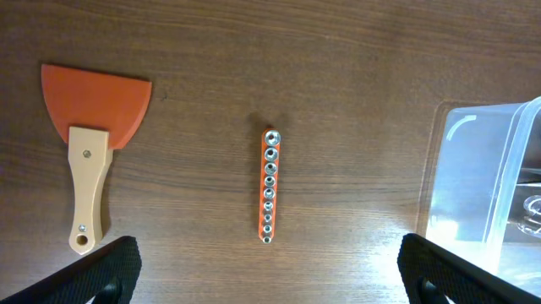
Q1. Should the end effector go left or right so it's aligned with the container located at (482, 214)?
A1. Right.

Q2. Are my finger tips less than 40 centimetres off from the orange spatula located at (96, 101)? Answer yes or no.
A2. Yes

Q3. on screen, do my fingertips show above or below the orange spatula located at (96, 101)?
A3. The fingertips appear below the orange spatula located at (96, 101) in the picture.

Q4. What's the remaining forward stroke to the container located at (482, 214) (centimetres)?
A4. About 19.2 centimetres along the axis.

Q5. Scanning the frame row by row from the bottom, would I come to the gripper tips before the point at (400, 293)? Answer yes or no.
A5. No.

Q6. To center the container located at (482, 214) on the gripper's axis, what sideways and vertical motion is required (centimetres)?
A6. It's 25.6 centimetres to the right and 14.0 centimetres down in the gripper's frame.

